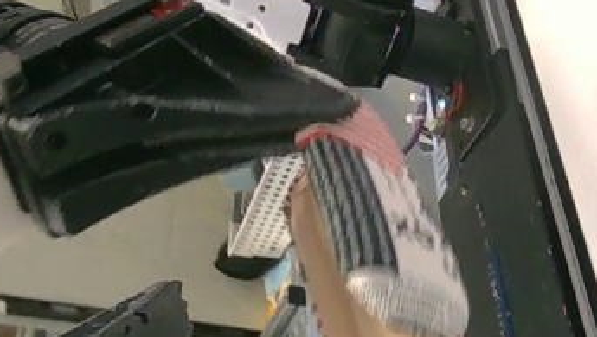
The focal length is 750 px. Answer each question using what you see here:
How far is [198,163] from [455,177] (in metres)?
0.351

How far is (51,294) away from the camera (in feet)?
9.068

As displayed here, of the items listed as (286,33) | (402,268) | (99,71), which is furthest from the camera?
(286,33)

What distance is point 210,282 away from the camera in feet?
9.618

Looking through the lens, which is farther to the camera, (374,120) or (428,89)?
(428,89)

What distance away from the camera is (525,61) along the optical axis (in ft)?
1.793

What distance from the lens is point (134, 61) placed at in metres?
0.299

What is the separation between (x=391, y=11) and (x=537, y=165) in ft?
0.596

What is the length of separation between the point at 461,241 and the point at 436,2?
25.3 cm

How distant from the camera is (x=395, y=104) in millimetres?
783

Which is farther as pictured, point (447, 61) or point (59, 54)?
point (447, 61)

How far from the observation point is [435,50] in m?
0.617

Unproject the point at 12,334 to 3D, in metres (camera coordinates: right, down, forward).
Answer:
(-1.003, 0.591, 2.739)

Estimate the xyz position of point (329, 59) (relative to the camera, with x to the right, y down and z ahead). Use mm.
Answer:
(25, -87, 598)

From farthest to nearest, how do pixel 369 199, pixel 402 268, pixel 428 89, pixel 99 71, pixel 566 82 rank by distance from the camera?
pixel 428 89 > pixel 566 82 > pixel 99 71 > pixel 369 199 > pixel 402 268

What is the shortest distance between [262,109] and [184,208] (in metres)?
2.781

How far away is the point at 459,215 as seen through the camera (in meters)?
0.585

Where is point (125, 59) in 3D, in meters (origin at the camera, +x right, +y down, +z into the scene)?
(-0.065, -0.041, 0.297)

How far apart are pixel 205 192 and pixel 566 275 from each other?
2.700 meters

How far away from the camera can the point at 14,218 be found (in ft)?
0.958

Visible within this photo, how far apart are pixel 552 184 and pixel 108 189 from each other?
302 mm

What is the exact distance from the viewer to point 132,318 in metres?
0.121
